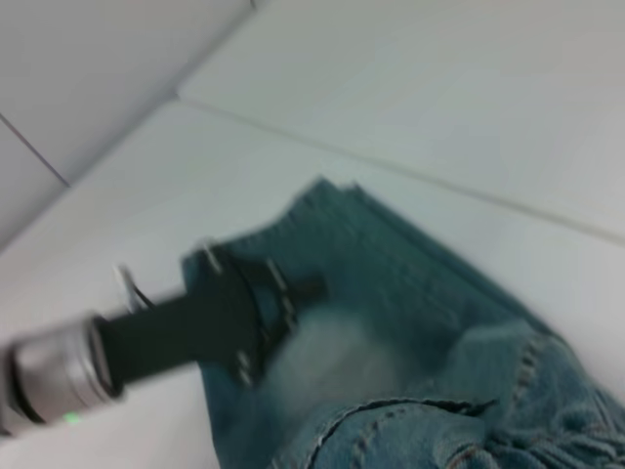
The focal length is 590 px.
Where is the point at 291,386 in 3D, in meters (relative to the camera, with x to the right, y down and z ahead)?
(-0.022, 0.120, 0.472)

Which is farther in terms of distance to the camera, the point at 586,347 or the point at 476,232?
the point at 476,232

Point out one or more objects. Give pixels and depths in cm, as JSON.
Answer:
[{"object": "denim", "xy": [410, 323], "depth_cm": 46.5}]

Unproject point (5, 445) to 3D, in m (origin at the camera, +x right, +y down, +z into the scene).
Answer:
(-0.295, 0.197, 0.561)

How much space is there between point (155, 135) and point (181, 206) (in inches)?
7.28

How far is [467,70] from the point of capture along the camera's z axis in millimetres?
638

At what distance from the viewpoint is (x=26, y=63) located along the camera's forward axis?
712mm

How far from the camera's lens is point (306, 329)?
1.643ft

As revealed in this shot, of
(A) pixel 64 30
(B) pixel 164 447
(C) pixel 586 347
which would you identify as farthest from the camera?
(A) pixel 64 30

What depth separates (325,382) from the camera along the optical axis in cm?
46.3

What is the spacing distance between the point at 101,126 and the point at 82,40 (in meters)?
0.11

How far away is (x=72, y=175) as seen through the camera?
80.8 cm

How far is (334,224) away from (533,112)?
8.39 inches

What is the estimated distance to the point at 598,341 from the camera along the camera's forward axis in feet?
1.31

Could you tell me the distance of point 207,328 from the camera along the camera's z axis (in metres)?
0.36

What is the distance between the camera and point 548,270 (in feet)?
1.47

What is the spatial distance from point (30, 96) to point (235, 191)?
0.949 ft

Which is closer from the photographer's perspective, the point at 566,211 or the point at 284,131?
the point at 566,211
